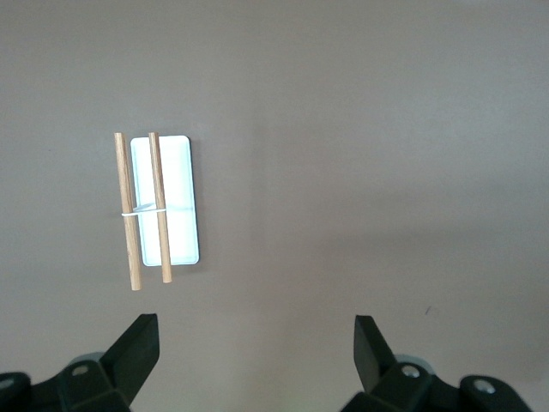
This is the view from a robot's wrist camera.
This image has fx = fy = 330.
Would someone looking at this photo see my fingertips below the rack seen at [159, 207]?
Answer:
yes
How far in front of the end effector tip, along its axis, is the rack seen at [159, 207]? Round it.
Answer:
14 inches
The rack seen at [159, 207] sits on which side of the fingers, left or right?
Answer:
left
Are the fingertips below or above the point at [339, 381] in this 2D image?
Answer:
above
